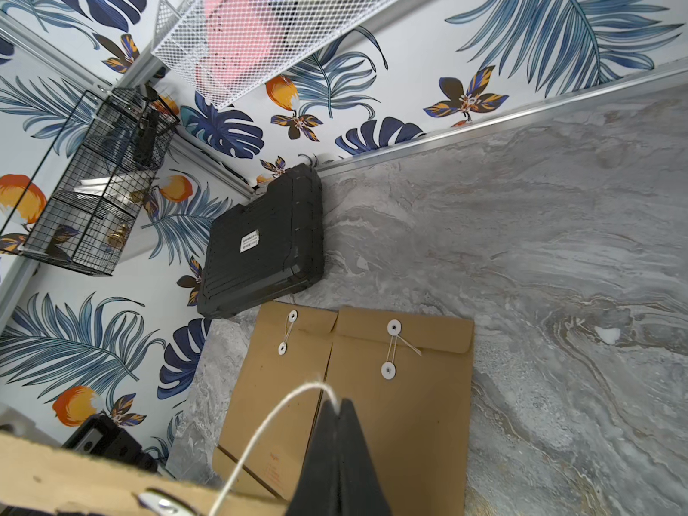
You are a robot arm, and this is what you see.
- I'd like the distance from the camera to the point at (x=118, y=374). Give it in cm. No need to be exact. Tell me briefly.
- The estimated depth of the point at (x=118, y=374) from the camera is 67 cm.
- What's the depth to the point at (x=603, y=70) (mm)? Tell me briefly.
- The point at (x=603, y=70) is at a depth of 434 mm.
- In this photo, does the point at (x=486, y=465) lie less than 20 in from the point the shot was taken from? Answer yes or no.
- yes
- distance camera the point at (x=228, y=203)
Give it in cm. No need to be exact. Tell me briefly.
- The point at (x=228, y=203) lies at roughly 92 cm from the camera.
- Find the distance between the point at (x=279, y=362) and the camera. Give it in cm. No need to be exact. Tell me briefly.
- From the lens, the point at (x=279, y=362) is about 60 cm away.
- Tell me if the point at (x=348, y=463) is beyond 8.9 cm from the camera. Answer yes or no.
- no
